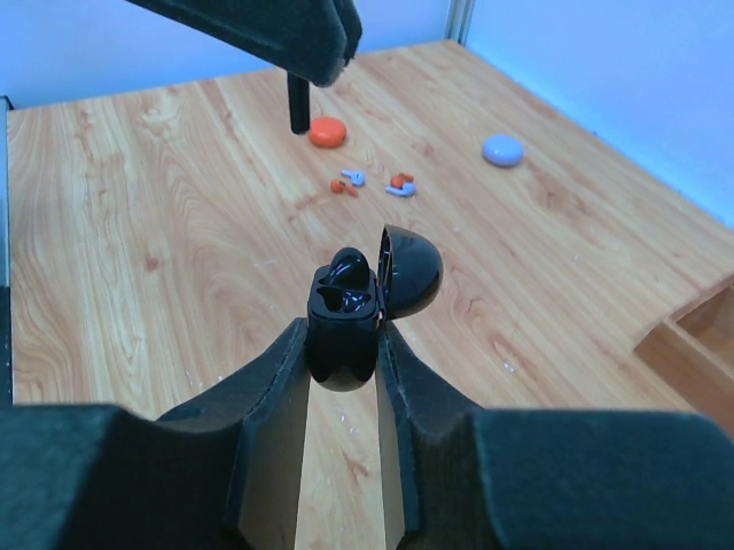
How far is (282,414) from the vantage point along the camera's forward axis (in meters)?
0.09

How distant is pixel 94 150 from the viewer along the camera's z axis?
525mm

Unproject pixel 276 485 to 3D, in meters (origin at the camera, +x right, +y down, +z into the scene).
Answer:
(-0.017, 0.041, 0.085)

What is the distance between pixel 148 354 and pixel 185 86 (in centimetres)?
45.1

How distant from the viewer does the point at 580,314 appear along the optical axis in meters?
0.41

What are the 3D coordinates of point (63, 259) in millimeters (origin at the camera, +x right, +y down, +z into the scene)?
(-280, -12, 413)

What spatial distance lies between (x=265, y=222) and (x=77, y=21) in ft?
1.29

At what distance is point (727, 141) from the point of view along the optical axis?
51.1cm

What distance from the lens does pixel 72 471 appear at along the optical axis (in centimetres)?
3.1

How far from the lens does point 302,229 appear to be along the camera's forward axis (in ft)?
1.50

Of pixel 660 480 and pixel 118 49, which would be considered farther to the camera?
pixel 118 49

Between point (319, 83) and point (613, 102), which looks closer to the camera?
point (319, 83)

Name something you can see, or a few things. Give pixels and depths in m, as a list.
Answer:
- black charging case (411,269): 0.121 m
- orange round case (328,131): 0.549 m
- lilac round case (502,150): 0.548 m
- tabletop (138,229): 0.444 m

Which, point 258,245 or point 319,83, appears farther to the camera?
point 258,245

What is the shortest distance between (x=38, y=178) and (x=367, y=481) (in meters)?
0.48

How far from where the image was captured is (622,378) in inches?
14.40

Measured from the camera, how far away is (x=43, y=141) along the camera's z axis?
1.747 ft

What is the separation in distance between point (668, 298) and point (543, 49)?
452mm
